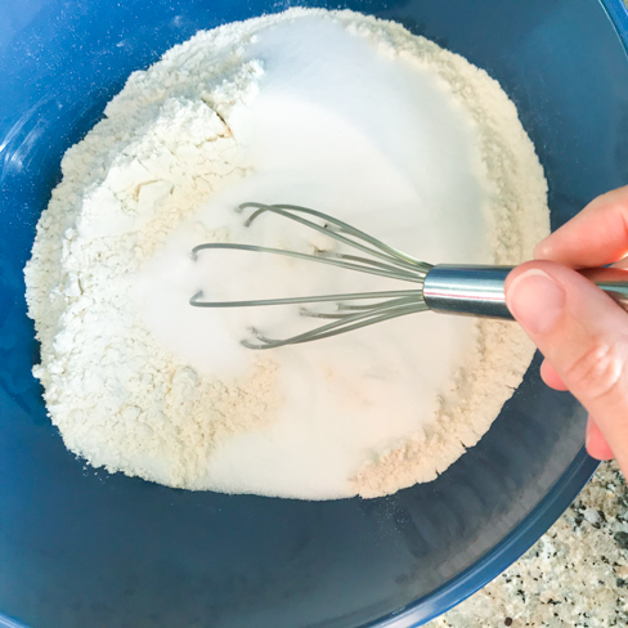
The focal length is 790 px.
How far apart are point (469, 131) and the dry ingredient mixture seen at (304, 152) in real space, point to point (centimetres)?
6.2

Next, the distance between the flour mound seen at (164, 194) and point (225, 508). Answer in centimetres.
11.5

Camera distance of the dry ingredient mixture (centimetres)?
29.0

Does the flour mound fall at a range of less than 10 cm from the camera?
No.

